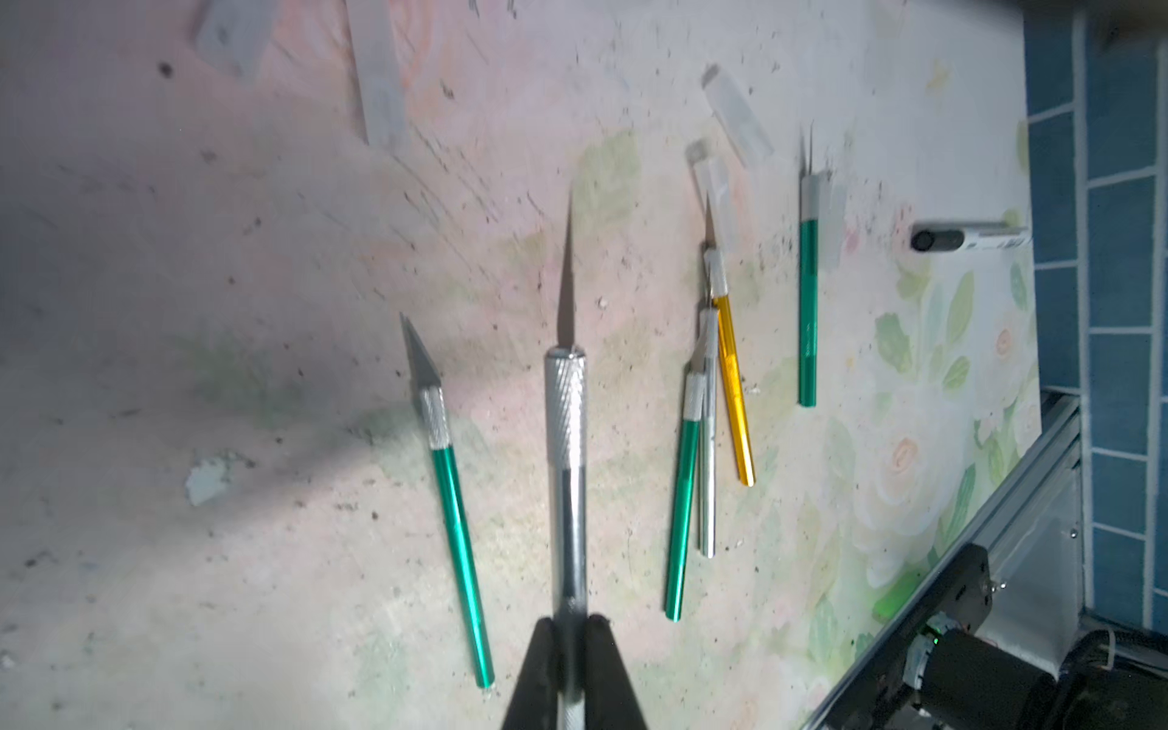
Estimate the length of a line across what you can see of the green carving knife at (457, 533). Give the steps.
True size ≈ 12.9 cm
Endpoints: (415, 331), (490, 685)
Size in the image = √((490 − 415)² + (685 − 331)²) = 362 px
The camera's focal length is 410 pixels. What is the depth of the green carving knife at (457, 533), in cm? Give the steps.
Depth = focal length × true size / size in the image = 410 × 12.9 / 362 = 14.6 cm
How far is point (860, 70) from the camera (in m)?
0.217
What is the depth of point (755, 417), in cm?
21.5
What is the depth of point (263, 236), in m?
0.117
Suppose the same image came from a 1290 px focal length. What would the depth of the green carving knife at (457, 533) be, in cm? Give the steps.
Depth = focal length × true size / size in the image = 1290 × 12.9 / 362 = 46.0 cm
